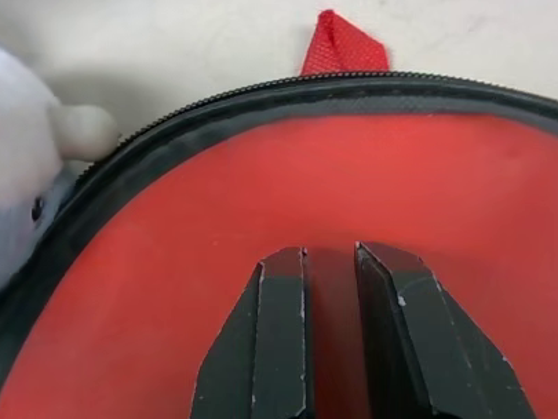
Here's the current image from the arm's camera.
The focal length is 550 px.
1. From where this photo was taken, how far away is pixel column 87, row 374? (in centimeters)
10.2 centimeters.
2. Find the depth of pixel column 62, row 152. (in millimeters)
118 millimeters.
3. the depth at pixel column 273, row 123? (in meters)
0.127 meters.
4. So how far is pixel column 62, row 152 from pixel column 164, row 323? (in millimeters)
45 millimeters.
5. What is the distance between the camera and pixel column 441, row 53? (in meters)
0.150 meters.
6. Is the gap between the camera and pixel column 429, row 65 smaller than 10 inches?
Yes.
